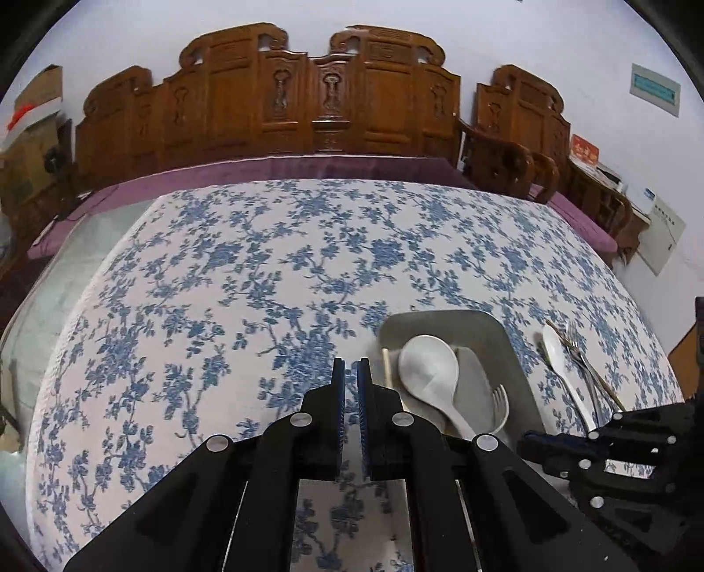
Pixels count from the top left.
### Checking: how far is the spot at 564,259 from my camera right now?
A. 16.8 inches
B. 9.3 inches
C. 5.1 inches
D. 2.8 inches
A.

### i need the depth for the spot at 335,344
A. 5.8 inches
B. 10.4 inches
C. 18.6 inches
B.

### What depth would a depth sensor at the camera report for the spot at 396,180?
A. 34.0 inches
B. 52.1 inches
A.

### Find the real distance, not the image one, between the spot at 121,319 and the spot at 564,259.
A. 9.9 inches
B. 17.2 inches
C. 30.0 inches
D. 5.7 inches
C.

